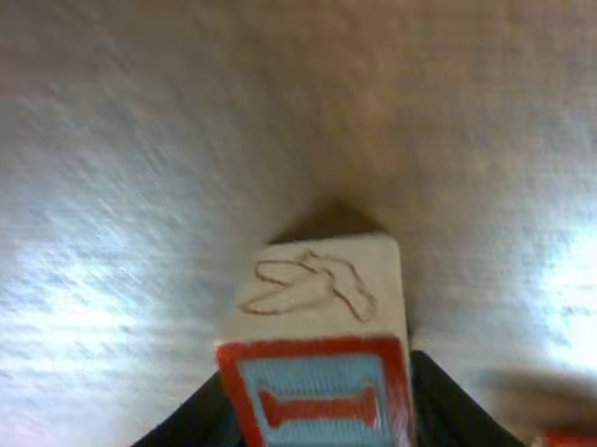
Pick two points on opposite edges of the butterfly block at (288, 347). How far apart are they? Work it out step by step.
Real span ≈ 3.0 cm
Edge pixels: (215, 352), (405, 339)
Span in the image = sqrt((405 - 215)^2 + (352 - 339)^2) = 190 px
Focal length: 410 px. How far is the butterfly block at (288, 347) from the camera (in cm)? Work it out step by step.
Depth = focal length * real span / span in the image = 410 * 3.0 / 190 = 6.5 cm
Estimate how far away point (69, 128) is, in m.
0.08
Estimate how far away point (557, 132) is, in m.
0.07
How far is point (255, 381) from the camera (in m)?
0.06
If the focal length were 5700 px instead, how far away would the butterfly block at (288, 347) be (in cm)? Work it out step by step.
Depth = focal length * real span / span in the image = 5700 * 3.0 / 190 = 90.0 cm
